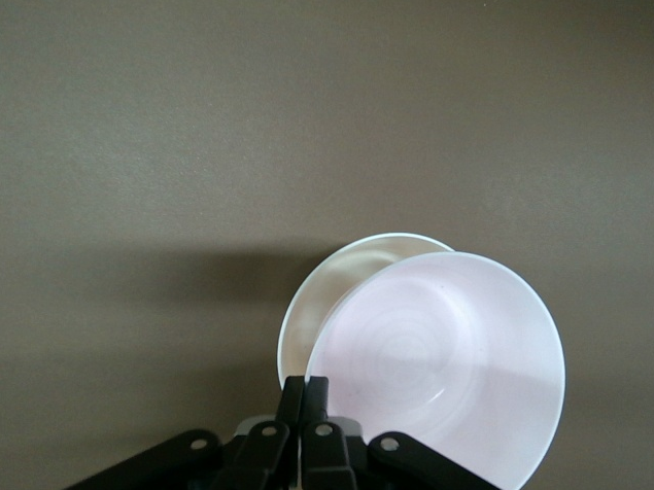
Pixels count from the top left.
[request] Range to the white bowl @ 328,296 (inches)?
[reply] 8.9 inches
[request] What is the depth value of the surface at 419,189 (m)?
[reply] 0.236 metres
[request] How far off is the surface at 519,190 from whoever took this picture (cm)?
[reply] 25.2 centimetres
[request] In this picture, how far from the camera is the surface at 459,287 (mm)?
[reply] 186 millimetres
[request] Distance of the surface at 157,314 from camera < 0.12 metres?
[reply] nope
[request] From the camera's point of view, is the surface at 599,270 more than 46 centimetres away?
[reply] nope
